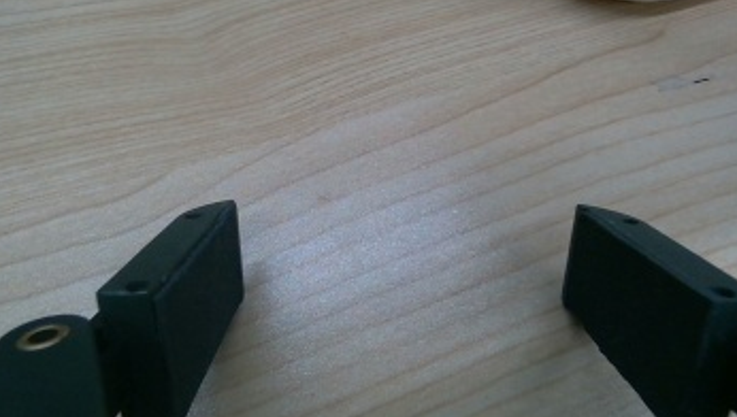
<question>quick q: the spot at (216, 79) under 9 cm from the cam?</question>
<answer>No</answer>
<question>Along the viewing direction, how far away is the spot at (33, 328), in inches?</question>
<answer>~2.5 in</answer>
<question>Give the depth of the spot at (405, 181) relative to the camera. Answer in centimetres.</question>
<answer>~11.9 cm</answer>
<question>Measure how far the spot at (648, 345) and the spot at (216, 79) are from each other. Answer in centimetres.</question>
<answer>~12.3 cm</answer>
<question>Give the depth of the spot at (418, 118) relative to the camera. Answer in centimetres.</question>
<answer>~12.9 cm</answer>
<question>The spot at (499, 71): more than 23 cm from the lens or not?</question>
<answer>No</answer>
